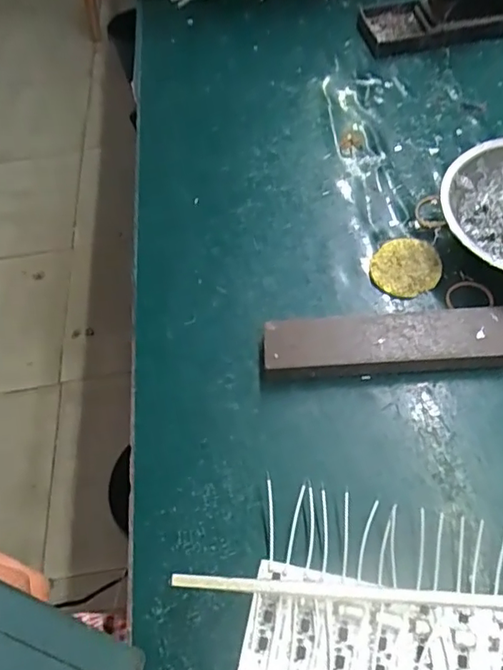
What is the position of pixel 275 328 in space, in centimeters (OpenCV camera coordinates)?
(1.5, -0.4, 32.7)

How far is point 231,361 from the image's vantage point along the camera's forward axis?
1.108 ft

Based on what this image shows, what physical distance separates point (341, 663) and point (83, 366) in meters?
1.127

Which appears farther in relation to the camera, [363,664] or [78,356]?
[78,356]

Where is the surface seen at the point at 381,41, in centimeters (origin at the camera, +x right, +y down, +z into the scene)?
(12.1, -27.1, 48.9)

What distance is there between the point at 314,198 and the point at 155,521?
25.2 cm

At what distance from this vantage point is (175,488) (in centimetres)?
30.0

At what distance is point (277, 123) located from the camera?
457 millimetres

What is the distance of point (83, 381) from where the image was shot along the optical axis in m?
1.244

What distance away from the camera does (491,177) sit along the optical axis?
0.370 metres

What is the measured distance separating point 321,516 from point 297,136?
307 millimetres

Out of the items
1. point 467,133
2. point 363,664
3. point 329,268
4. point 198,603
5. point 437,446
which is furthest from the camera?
point 467,133

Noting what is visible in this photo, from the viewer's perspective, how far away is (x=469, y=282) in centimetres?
34.4

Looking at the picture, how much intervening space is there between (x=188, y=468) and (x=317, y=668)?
118 millimetres

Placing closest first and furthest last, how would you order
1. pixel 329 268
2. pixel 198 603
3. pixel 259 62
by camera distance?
pixel 198 603, pixel 329 268, pixel 259 62

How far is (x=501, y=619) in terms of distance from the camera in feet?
0.805

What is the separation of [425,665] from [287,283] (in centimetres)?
23.2

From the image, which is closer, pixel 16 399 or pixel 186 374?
pixel 186 374

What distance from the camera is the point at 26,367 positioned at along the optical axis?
1284mm

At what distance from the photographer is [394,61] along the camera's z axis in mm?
483

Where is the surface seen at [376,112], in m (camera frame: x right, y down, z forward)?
(0.105, -0.187, 0.445)

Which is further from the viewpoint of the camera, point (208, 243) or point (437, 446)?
point (208, 243)

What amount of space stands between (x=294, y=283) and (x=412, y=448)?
13.7 centimetres
